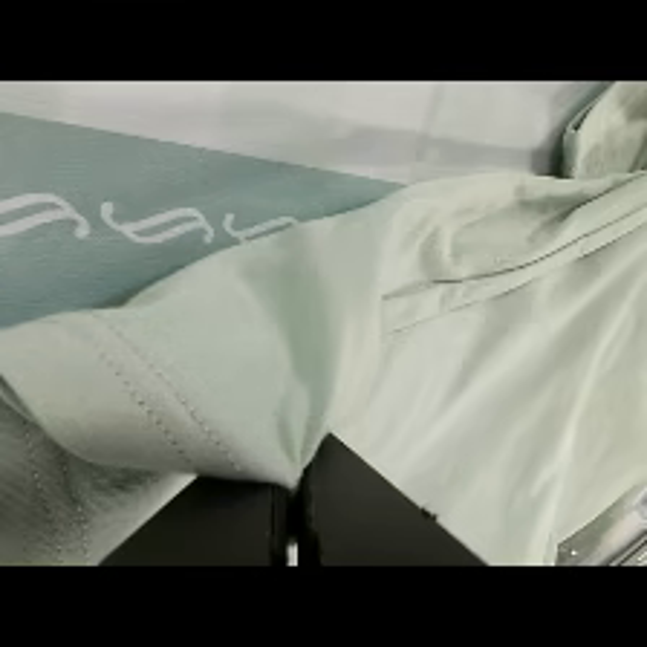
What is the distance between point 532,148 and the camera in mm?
270

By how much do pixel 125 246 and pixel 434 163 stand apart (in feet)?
0.38

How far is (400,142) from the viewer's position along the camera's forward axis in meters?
0.21

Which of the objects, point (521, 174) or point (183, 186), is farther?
point (521, 174)

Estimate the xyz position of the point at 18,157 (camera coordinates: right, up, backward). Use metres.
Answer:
(-0.055, 0.034, -0.134)

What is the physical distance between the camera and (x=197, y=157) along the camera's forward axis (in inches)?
6.42

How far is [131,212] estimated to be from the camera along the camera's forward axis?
0.16 metres

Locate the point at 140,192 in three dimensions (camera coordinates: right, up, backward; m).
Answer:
(-0.036, 0.032, -0.155)

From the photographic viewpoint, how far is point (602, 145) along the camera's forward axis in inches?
11.71

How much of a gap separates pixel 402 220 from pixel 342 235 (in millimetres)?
28

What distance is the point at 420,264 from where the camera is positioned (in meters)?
0.24

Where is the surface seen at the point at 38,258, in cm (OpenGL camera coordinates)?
(-5.5, 1.6, -14.4)

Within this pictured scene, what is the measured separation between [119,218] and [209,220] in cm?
2.5

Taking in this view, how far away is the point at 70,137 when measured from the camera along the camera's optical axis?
140 millimetres

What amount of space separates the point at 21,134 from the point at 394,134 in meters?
0.11

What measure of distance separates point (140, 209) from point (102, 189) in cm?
1.1

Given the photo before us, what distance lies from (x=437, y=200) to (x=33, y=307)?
139mm

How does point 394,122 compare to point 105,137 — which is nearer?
point 105,137

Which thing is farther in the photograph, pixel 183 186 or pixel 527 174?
pixel 527 174

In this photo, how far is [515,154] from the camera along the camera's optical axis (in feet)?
0.86

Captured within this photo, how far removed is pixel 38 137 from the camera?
0.444 ft
